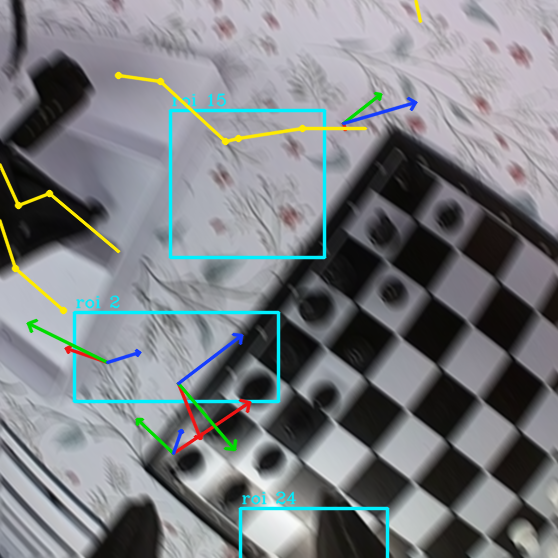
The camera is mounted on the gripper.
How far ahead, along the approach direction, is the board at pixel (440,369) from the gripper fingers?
5.4 in.

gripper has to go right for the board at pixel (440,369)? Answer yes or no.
Yes.

